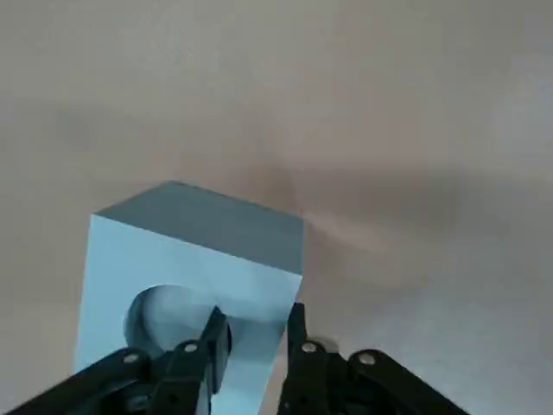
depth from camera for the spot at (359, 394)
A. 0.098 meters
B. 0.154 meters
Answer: A.
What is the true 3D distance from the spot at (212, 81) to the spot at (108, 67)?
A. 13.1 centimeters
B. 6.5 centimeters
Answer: B.
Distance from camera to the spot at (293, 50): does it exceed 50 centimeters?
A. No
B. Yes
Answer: A.
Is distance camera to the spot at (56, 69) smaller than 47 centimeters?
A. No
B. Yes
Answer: B.
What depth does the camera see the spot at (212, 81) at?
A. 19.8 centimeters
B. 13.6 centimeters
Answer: A.
